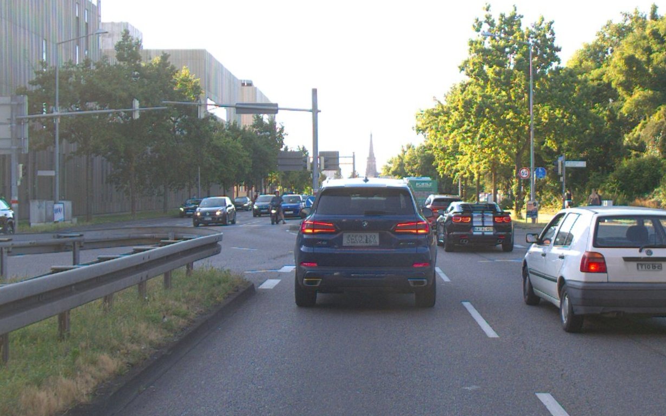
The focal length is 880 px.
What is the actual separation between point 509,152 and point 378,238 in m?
46.7

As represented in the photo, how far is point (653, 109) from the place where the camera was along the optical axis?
6169 cm

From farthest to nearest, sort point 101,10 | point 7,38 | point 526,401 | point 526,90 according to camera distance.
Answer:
point 101,10 → point 7,38 → point 526,90 → point 526,401

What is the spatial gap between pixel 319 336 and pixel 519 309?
11.4 feet

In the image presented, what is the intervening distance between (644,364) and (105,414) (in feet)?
16.6

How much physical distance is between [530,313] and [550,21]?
133ft

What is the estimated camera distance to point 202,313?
10.6m

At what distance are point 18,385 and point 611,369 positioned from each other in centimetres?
511

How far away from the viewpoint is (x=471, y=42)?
52.9 m

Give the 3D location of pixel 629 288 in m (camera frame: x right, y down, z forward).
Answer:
(3.16, 0.82, 9.19)

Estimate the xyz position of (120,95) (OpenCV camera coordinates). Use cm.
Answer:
(-1277, -651, 5354)

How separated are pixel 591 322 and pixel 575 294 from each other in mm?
441

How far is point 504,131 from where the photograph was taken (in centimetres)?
5024

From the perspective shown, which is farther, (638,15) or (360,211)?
(638,15)

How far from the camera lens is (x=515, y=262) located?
20328 mm

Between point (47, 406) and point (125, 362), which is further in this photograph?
point (125, 362)

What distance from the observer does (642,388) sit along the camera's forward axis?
7.26m

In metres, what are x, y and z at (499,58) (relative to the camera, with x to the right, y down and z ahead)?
(9.76, -8.36, 50.96)

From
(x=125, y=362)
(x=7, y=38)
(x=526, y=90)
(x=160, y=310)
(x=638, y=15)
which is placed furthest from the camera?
(x=638, y=15)

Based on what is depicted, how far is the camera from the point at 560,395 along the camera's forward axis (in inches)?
275

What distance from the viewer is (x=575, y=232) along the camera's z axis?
10839mm

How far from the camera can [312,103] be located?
41245 mm

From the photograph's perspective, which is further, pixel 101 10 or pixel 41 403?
pixel 101 10
